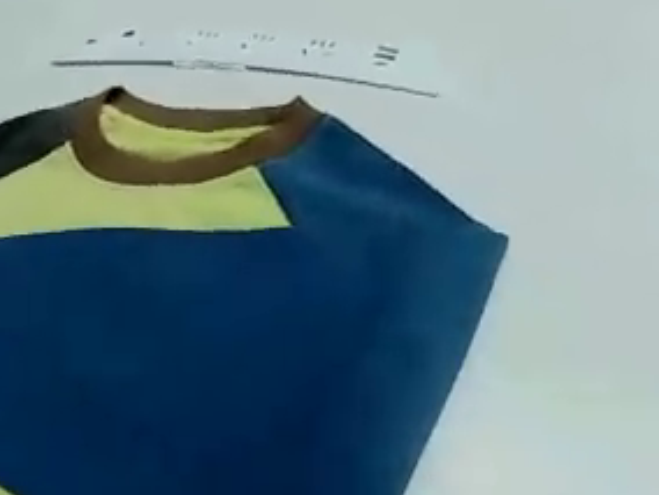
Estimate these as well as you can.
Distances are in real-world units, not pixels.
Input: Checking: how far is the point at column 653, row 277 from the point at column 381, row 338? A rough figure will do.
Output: My estimate is 0.13m.
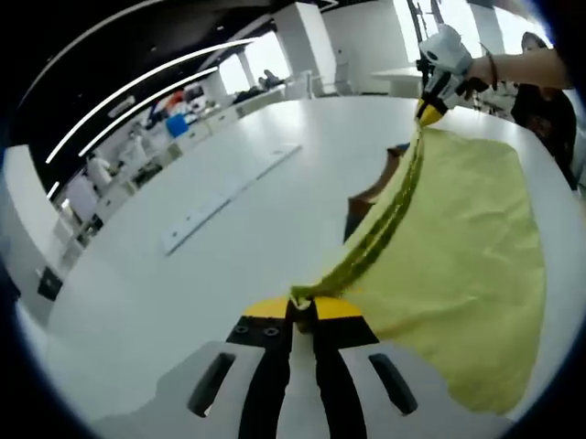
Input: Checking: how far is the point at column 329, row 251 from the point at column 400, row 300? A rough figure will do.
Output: My estimate is 0.07m.
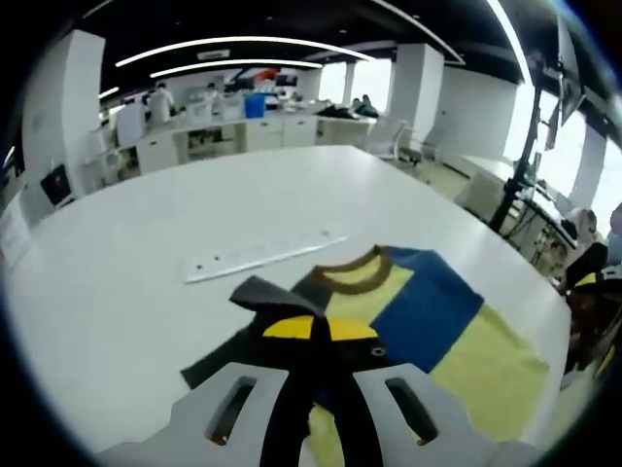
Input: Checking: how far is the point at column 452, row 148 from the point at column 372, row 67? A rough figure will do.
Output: My estimate is 3.05m.
